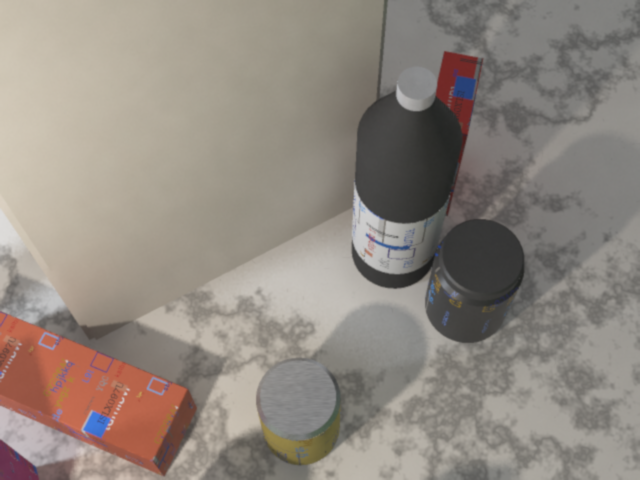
### Next, the distance between the surface at (278,244) and the jar at pixel (474,280).
approximately 24.0 cm

### Say whether the surface at (487,283) is located less than 60 cm from the camera that shot this. (Y/N)
N

### Judging from the image, how far is the bottle at pixel (403,181) from the surface at (487,403)?
approximately 27.9 cm

### What distance is the can at pixel (299,410) from the camera at?
approximately 85.4 cm

### which one closer to camera, the surface at (445,356) or the bottle at pixel (403,181)?
the bottle at pixel (403,181)

